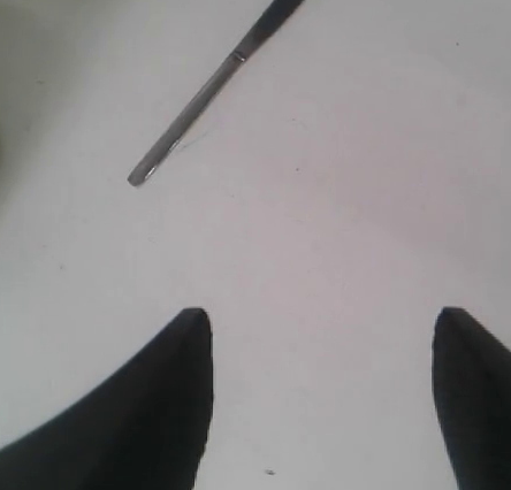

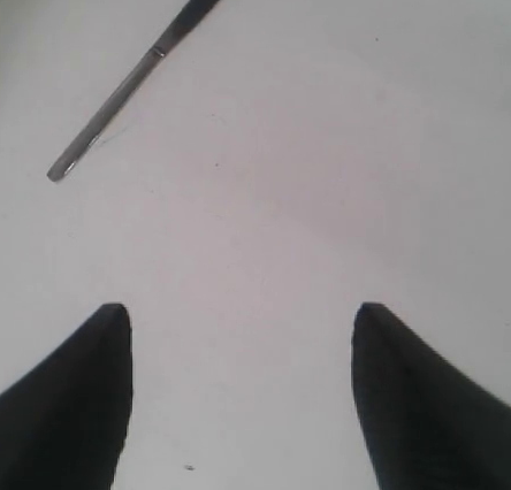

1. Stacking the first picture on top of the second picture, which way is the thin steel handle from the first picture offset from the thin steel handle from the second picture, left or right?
right
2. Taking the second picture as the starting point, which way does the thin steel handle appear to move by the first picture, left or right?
right
